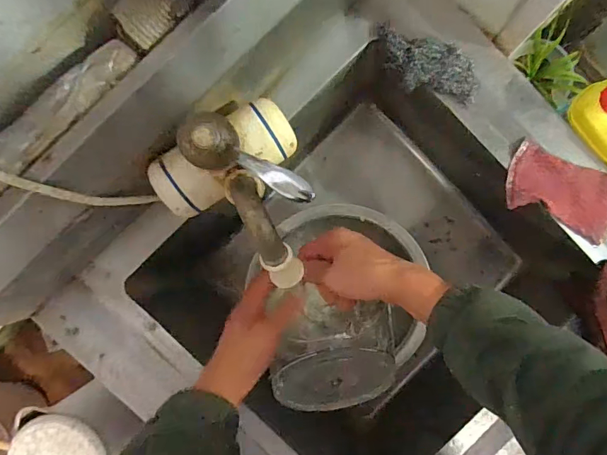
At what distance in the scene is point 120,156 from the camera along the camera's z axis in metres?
0.42

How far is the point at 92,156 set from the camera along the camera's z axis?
1.350ft

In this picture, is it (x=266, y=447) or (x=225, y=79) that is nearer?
(x=225, y=79)

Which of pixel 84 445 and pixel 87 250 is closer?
pixel 87 250

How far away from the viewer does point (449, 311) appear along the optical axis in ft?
1.25

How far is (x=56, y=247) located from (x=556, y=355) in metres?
0.46

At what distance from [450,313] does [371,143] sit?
0.42 meters

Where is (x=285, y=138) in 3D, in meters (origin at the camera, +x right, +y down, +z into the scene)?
(-0.014, -0.086, 0.440)

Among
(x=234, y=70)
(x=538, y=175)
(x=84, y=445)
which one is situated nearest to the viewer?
(x=234, y=70)

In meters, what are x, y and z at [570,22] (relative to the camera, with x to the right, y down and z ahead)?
(0.329, -0.252, 0.502)

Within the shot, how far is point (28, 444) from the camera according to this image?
0.62 m

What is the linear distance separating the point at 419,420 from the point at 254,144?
0.45 meters

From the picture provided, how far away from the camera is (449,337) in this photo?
1.259 feet

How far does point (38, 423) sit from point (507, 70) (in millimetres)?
730

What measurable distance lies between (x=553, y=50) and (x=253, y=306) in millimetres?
495

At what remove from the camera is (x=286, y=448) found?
0.52m

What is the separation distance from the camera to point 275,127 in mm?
433

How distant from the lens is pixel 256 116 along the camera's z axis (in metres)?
0.43

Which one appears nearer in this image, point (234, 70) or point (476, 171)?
point (234, 70)

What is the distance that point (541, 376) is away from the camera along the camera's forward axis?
0.33 m

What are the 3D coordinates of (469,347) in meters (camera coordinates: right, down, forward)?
(0.150, 0.109, 0.369)

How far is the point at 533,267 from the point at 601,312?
23.7 centimetres

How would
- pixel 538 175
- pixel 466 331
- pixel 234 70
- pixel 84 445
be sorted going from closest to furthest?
pixel 466 331 → pixel 234 70 → pixel 538 175 → pixel 84 445
